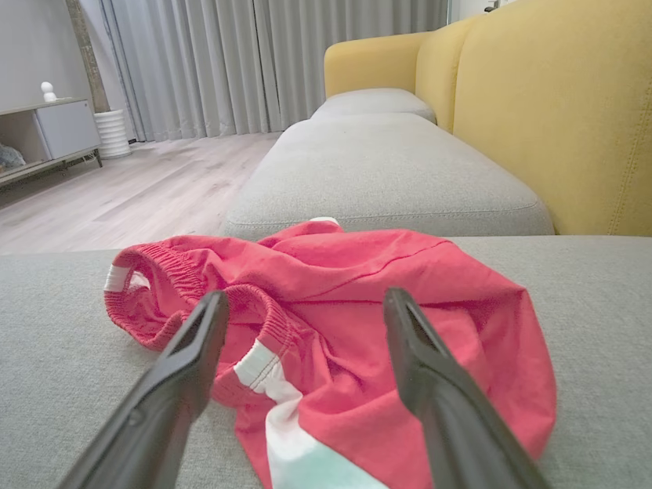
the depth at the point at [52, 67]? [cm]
285.1
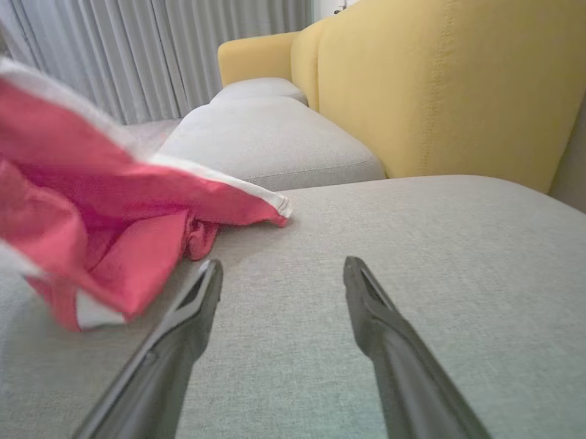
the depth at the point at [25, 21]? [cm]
296.4
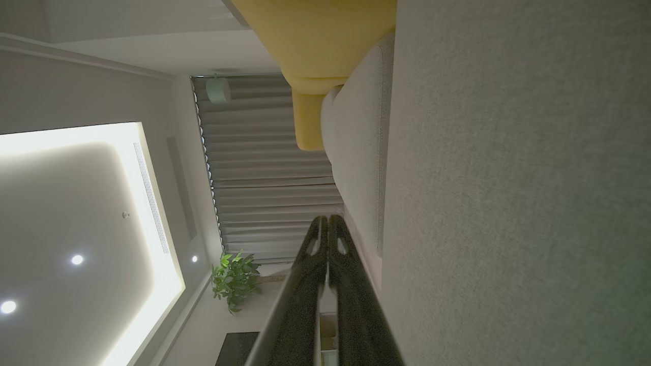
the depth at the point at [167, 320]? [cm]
313.3
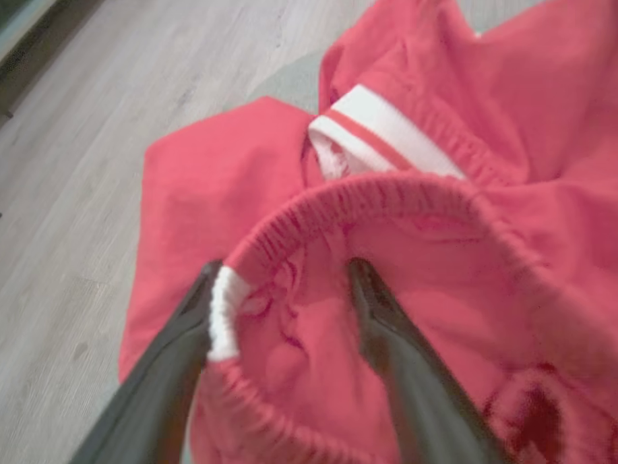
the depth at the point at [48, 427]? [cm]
56.0
